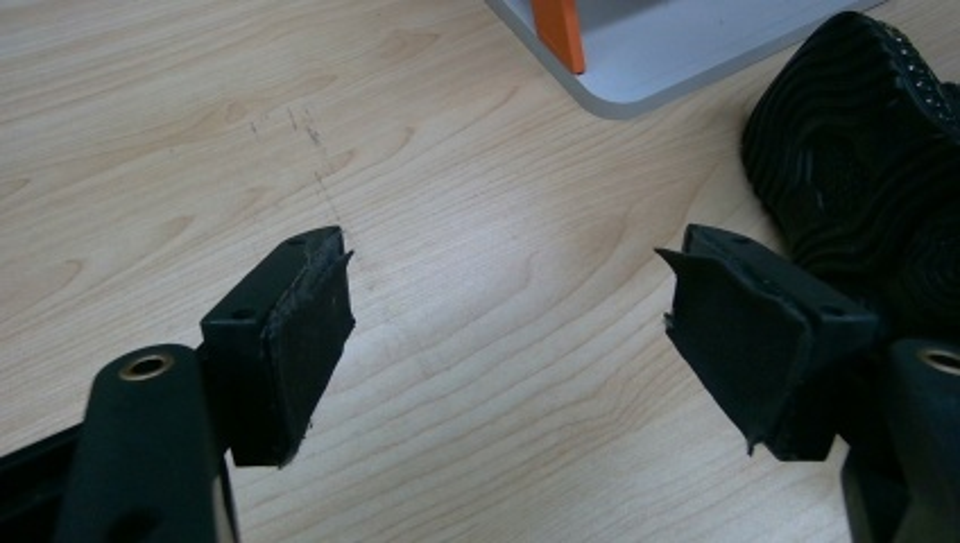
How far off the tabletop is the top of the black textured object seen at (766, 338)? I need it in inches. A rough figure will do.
5
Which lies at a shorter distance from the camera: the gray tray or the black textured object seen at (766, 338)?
black textured object
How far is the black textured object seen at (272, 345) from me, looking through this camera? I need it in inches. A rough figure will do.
3
